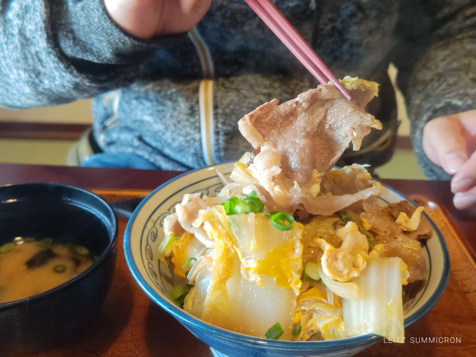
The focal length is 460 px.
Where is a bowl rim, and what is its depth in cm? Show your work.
Pixel: (268, 342)
Endpoints: (130, 270), (432, 306)
Size in the image = √((432 - 130)² + (306 - 270)²) = 304 px
Real size ≈ 15.8 cm
Distance from the camera = focal length × real size / size in the image = 460 × 15.8 / 304 = 23.9 cm
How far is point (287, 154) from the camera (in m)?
0.29
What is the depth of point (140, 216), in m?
0.31
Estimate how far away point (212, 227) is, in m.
0.26
